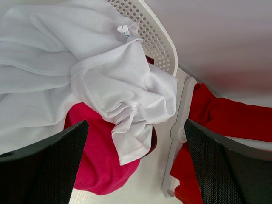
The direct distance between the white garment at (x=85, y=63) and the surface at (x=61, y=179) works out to 6 inches.
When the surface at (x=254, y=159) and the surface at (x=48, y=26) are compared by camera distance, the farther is the surface at (x=48, y=26).
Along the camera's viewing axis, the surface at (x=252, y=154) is 3 inches out.
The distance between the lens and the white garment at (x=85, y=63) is 9 inches.
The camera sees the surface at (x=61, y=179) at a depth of 4 inches.
